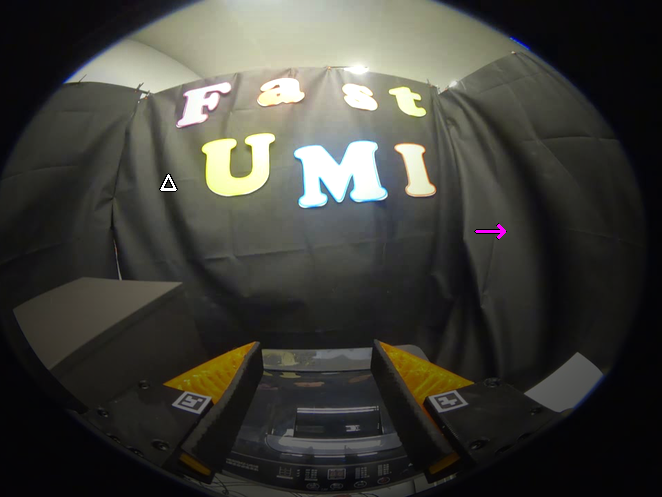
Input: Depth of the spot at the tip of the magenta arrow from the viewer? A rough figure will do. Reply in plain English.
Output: Seen from the camera, the spot at the tip of the magenta arrow lies at a depth of 68 cm.
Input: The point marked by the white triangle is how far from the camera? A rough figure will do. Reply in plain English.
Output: Looking through the camera, the point marked by the white triangle is about 77 cm away.
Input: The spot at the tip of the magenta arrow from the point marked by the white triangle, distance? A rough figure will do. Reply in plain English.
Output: The vector from the spot at the tip of the magenta arrow to the point marked by the white triangle has a length of 141 cm.
